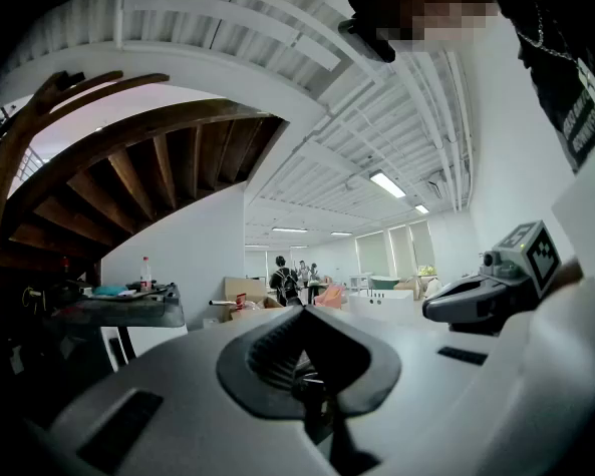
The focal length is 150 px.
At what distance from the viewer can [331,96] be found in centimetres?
88.6

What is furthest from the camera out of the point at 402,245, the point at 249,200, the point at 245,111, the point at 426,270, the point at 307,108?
the point at 402,245

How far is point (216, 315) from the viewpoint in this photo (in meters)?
1.643

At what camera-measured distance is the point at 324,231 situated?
5.896m

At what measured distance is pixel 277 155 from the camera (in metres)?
1.489

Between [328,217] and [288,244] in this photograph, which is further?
[288,244]

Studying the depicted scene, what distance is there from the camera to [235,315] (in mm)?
1151

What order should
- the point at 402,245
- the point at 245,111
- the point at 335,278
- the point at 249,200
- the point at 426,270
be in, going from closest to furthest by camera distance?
the point at 245,111 < the point at 249,200 < the point at 426,270 < the point at 402,245 < the point at 335,278

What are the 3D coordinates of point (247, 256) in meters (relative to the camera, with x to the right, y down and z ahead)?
(-2.141, 0.778, 6.248)

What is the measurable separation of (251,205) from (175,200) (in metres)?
1.536

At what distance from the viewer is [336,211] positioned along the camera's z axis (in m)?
4.154

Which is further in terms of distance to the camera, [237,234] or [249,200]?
[249,200]

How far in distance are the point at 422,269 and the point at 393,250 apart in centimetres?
138.7

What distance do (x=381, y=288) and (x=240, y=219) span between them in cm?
564.0

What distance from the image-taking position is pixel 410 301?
276.4cm

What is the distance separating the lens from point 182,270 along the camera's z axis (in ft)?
4.947

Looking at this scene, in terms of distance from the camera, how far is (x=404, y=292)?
3142 millimetres

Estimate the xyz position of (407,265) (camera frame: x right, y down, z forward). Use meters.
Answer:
(4.359, 1.107, 5.116)

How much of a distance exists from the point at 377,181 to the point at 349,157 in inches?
20.79

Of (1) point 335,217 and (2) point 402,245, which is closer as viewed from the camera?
(1) point 335,217

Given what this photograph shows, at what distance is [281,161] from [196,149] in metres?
0.933

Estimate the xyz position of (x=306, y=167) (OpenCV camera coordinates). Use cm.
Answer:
(13.2, -105.0, 210.8)

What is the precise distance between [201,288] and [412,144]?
329.1cm
